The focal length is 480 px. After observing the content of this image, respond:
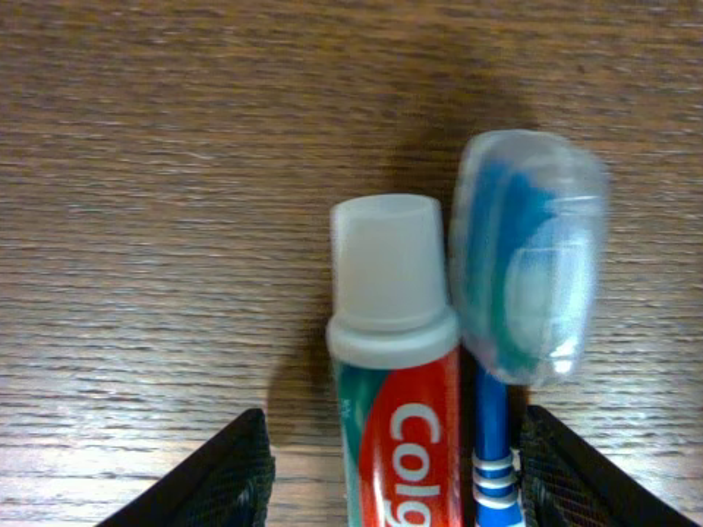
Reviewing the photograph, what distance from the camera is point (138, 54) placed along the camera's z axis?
3.34 inches

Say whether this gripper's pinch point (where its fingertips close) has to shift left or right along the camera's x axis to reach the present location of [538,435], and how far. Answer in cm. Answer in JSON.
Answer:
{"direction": "right", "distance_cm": 2.4}

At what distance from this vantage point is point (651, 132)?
78 mm

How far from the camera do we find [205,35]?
83 mm

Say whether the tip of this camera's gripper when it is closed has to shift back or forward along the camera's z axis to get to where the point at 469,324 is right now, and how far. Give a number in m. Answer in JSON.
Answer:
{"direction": "back", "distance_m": 0.017}

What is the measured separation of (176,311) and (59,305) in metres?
0.024

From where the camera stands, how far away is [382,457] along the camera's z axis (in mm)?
75

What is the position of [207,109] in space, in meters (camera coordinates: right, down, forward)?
(-0.025, -0.027, 0.086)

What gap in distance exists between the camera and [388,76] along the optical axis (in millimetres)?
81

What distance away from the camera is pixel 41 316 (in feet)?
0.333

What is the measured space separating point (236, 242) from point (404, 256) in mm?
37

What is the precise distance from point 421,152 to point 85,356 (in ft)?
0.261

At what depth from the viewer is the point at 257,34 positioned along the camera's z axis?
0.082 m

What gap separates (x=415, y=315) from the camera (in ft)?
0.232

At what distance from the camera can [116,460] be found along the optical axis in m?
0.109

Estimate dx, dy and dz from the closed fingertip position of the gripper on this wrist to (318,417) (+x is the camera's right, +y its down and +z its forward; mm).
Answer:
(-15, -2, 6)

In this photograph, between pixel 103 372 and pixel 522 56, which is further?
pixel 103 372

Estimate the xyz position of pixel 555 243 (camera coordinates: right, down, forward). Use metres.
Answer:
(0.030, -0.003, 0.067)

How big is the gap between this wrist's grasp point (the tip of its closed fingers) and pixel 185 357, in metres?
0.045

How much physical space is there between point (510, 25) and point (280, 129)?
0.140ft

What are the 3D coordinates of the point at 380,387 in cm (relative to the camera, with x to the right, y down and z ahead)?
(0.4, 1.9, 7.2)

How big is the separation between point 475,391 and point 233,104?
69mm

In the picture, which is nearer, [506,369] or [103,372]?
[506,369]

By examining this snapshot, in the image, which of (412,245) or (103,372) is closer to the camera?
(412,245)

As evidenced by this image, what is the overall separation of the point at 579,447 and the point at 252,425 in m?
0.056
